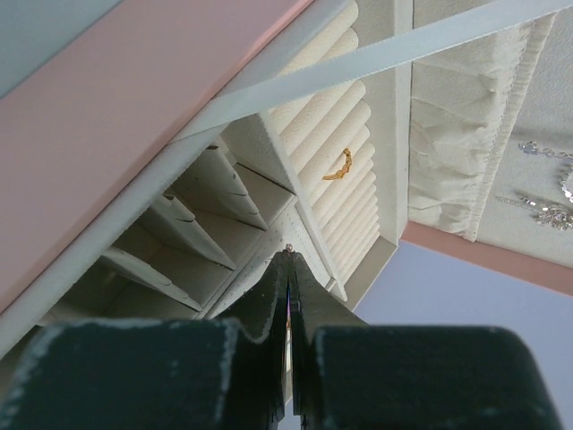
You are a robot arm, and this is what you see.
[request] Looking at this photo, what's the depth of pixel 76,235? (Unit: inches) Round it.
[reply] about 3 in
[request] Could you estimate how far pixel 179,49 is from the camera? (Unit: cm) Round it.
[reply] about 10 cm
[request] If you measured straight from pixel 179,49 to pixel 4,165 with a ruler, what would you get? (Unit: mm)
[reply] about 59 mm
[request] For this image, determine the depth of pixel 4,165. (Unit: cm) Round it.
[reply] about 10 cm
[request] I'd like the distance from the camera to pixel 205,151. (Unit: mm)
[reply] about 105 mm
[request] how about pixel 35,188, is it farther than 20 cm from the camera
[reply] no
